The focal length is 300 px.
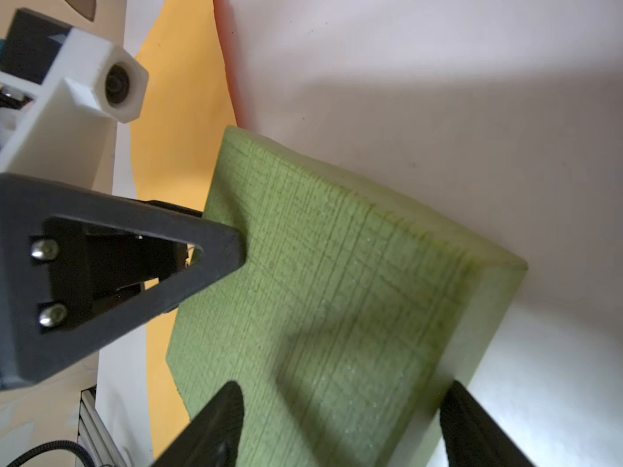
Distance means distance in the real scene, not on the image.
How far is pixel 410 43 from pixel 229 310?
6.34 inches

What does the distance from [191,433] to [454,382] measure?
0.073 meters

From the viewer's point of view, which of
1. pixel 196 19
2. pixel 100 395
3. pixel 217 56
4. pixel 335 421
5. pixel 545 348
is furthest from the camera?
pixel 100 395

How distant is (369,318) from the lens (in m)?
0.084

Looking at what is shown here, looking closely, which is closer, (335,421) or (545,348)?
(335,421)

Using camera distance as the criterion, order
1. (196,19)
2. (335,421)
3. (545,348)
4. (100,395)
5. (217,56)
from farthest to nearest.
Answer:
1. (100,395)
2. (196,19)
3. (217,56)
4. (545,348)
5. (335,421)

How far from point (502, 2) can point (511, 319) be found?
13.4 centimetres

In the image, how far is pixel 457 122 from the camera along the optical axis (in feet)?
0.454

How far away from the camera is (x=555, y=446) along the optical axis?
10.8 centimetres

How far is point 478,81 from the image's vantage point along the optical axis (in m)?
0.132

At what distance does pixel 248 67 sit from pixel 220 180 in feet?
0.545

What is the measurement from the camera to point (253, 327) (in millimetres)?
124

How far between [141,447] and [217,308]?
15.22 inches

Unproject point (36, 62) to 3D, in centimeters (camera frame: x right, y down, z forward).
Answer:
(-12.2, -7.2, 14.6)

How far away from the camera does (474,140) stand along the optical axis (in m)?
0.132

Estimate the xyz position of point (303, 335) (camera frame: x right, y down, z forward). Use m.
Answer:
(-0.002, 0.033, 0.102)

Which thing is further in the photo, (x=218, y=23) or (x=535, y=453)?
(x=218, y=23)

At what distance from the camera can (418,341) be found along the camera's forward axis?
2.88 inches

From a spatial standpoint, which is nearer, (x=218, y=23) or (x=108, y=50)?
(x=108, y=50)

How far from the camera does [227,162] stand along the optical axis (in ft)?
0.485

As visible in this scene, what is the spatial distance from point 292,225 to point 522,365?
110mm

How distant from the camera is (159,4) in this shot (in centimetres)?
43.9

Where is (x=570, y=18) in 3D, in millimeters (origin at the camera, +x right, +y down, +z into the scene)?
(105, -82, 108)
